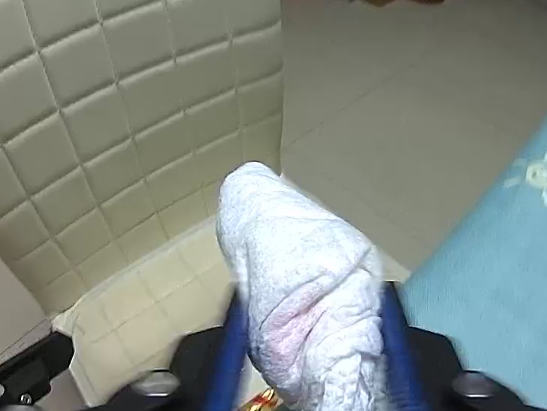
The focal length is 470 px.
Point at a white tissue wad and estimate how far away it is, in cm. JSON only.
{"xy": [306, 274], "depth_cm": 10.7}
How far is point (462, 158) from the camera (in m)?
1.37
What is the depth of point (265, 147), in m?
0.60
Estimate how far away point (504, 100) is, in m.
1.59
